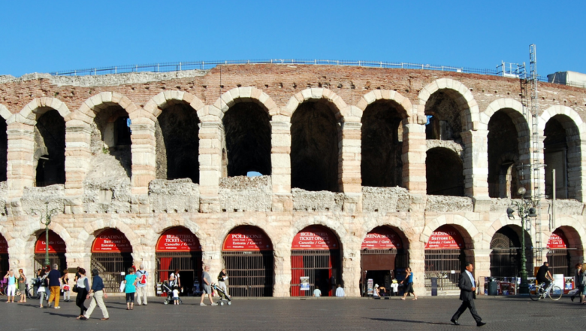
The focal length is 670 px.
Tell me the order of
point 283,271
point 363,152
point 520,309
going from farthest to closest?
point 363,152, point 283,271, point 520,309

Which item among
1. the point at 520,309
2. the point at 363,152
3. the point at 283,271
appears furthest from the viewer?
the point at 363,152

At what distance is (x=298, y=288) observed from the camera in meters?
26.4

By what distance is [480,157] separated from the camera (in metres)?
28.3

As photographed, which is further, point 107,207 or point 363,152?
point 363,152

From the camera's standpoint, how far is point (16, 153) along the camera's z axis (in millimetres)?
27581

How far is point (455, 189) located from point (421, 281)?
6077mm

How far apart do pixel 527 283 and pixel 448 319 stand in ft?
38.2

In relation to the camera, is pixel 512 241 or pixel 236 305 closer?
pixel 236 305

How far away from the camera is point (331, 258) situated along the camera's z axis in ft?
88.0

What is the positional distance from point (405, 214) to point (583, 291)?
25.1 ft

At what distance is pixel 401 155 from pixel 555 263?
8.56 metres

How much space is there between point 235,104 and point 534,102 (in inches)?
519

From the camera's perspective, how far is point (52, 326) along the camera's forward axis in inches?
573

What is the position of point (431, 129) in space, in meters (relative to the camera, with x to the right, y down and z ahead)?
(7.07, -1.86, 34.02)

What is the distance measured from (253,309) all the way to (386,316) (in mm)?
4453

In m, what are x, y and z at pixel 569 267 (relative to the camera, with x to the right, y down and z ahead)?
(12.54, 4.62, 30.32)

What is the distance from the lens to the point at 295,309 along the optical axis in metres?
19.2

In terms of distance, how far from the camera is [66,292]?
77.2 feet

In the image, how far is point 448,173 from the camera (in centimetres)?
3231

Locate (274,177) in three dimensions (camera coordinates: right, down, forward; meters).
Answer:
(-0.73, 0.49, 26.28)

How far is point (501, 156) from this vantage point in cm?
3217

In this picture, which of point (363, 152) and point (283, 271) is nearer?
point (283, 271)
